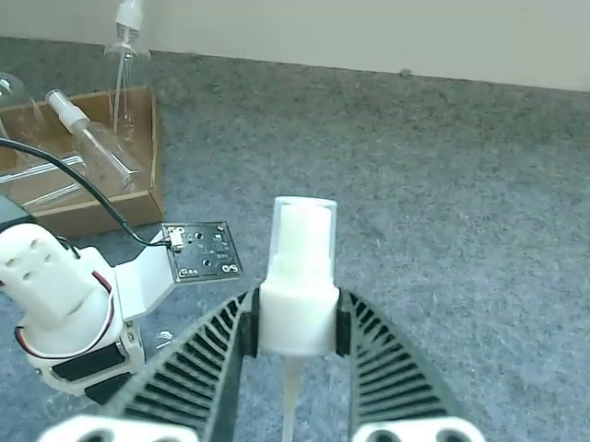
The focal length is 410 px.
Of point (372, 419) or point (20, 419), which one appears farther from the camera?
point (20, 419)

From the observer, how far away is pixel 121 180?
1.289 feet

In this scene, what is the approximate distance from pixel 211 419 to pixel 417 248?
29.9cm

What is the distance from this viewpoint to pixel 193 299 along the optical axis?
336 mm

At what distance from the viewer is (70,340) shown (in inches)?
8.15

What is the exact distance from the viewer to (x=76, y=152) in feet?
1.353

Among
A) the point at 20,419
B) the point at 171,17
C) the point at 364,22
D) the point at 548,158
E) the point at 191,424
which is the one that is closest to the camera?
the point at 191,424

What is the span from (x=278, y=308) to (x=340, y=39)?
42.4cm

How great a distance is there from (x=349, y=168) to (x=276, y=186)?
0.075 m

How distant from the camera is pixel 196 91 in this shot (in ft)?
1.578

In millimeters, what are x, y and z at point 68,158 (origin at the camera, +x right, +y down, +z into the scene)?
(-235, -62, 415)

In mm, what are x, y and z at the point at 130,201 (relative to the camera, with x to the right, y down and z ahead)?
(-145, -17, 346)

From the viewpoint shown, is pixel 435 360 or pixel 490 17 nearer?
pixel 435 360

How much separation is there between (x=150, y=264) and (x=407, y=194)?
0.803ft

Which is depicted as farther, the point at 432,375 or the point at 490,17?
the point at 490,17

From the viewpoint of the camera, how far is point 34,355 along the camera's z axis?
8.10 inches

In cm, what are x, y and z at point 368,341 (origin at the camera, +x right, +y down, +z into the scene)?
(1.5, 2.9, 10.1)

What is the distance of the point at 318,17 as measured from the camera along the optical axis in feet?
1.485

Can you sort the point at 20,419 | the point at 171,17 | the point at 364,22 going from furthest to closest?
the point at 171,17 > the point at 364,22 > the point at 20,419

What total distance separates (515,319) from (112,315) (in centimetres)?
28.1

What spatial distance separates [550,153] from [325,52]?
26.5 cm

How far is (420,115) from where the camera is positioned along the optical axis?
44.7 cm

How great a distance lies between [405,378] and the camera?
0.089 metres
